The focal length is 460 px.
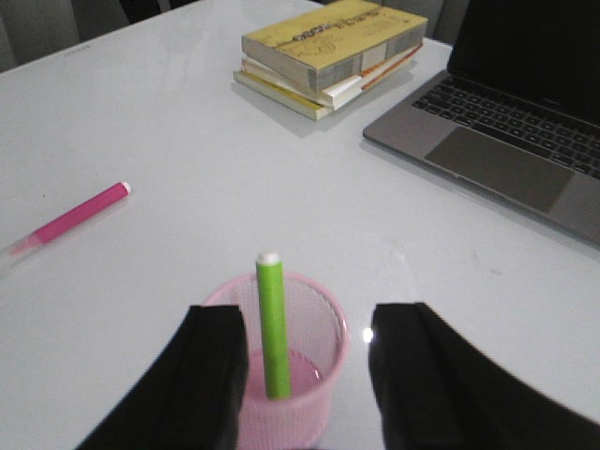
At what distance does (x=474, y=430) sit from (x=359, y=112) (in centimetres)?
54.7

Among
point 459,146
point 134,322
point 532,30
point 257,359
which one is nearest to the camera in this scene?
point 257,359

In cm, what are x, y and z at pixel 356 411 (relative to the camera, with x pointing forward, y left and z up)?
(32.8, -4.2, -13.9)

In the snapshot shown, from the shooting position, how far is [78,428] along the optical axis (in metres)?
0.320

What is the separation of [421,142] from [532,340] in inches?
9.85

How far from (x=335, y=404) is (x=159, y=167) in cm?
31.6

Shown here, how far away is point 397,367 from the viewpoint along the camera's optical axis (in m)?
0.089

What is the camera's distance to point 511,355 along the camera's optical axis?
0.359 m

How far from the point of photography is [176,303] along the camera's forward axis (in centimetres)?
39.0

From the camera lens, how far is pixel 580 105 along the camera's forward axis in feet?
1.856

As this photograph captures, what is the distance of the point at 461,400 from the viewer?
78mm

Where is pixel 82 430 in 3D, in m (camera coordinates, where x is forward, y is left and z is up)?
(0.319, 0.147, -0.148)

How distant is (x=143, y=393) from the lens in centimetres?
8.1

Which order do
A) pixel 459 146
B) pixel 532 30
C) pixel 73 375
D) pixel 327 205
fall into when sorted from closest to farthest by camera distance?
pixel 73 375 < pixel 327 205 < pixel 459 146 < pixel 532 30

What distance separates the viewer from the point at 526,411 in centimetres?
7.1

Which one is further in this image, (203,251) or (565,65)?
(565,65)

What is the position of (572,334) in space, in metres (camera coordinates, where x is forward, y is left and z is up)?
(0.372, -0.220, -0.096)

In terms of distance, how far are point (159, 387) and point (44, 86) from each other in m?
0.660

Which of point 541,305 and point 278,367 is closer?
point 278,367

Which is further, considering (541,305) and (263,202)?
(263,202)

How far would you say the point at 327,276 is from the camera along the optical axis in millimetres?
410

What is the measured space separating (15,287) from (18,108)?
295 millimetres

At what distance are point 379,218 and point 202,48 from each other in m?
0.431
